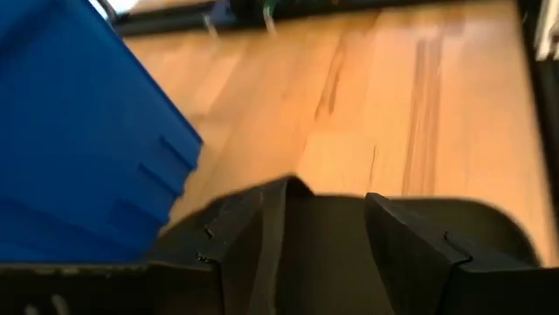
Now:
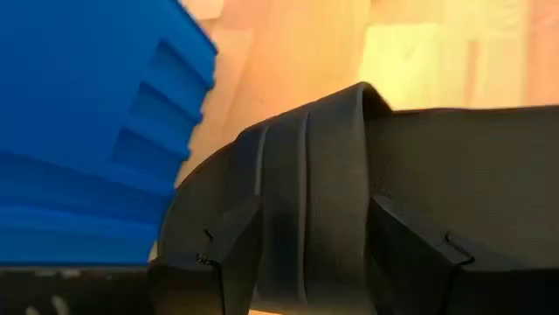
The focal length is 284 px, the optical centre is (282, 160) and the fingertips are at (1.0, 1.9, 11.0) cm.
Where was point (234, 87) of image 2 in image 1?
[211, 168]
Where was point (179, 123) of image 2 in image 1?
[162, 195]
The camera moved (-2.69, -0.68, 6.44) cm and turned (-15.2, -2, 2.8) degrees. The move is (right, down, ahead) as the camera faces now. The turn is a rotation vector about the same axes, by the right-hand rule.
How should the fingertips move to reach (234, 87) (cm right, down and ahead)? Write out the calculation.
Same point in image 1: (211, 168)
Lens distortion: small
Corrected for the turn = (211, 168) rotated by (15.2, 2, -2.8) degrees = (218, 95)
Shift in x = 218 - 234 = -16 px
Pixels from centre = 218 - 282 = -64 px
Depth = (focal length · move right - pixels from centre · move ahead) / shift = (284 · (-2.69) - (-64) · 6.44) / (-16) = (-763.96 - (-412.16)) / (-16) = -351.8 / (-16) = 22.0 cm
Right of the camera = (x - centre x) · depth / focal length = (234 - 282) · 22.0 / 284 = -3.7 cm
Down from the camera = (y - centre y) · depth / focal length = (87 - 160) · 22.0 / 284 = -5.7 cm
From the fingertips = (right, down, depth) - fingertips = (-3.7, -5.7, 22.0) - (1.0, 1.9, 11.0) = (-4.7, -7.6, 11.0) cm
Between the fingers? no
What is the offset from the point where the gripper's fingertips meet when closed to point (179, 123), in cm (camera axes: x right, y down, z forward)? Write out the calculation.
Same point in image 1: (162, 195)
Lens distortion: small
Corrected for the turn = (162, 195) rotated by (15.2, 2, -2.8) degrees = (174, 125)
Shift in x = 174 - 179 = -5 px, too small to triangulate
Estimated depth ≈ 19.6 cm
Right of the camera = (x - centre x) · depth / focal length = (179 - 282) · 19.6 / 284 = -7.1 cm
Down from the camera = (y - centre y) · depth / focal length = (123 - 160) · 19.6 / 284 = -2.6 cm
From the fingertips = (right, down, depth) - fingertips = (-7.1, -2.6, 19.6) - (1.0, 1.9, 11.0) = (-8.1, -4.5, 8.6) cm
Between the fingers? no
